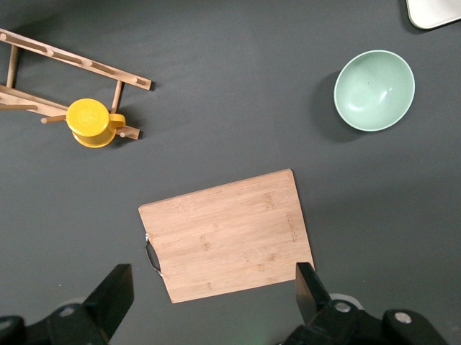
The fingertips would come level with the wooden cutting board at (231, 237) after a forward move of 41.9 cm.
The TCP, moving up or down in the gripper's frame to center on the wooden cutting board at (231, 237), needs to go 10.7 cm down.
